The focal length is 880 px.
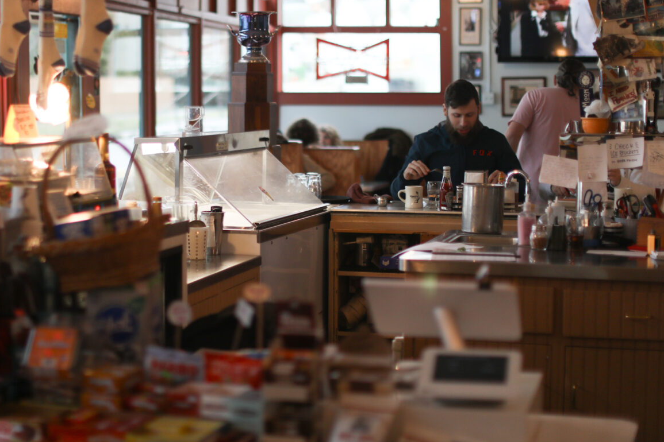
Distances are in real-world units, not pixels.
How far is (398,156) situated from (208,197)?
14.2ft

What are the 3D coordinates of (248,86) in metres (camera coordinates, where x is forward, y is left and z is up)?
(5.13, 0.49, 0.79)

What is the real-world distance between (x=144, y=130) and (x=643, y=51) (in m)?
4.49

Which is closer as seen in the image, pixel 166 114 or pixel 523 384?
pixel 523 384

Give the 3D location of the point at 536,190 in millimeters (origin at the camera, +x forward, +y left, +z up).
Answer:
(6663, -1530, 231)

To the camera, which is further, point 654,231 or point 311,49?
point 311,49

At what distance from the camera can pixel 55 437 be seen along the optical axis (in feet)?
5.51

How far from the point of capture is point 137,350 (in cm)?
179

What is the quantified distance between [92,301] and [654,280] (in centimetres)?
209

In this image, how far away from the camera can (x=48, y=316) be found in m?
1.82

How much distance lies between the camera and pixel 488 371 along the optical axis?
160cm

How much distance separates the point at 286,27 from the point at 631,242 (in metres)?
6.69

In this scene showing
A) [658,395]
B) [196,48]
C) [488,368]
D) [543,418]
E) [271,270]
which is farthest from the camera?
[196,48]

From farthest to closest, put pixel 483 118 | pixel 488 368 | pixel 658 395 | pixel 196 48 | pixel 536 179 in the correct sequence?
pixel 483 118 → pixel 196 48 → pixel 536 179 → pixel 658 395 → pixel 488 368

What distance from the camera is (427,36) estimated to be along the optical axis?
9.44m

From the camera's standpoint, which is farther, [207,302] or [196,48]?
[196,48]

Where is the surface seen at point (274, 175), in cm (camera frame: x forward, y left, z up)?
(494, 32, 26)

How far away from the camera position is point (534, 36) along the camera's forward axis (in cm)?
921

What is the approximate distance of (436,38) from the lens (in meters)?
9.43

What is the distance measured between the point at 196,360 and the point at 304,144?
18.7 feet

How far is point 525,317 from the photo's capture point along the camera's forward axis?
3255 mm

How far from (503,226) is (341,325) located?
47.9 inches

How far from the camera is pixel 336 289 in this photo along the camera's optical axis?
16.9ft
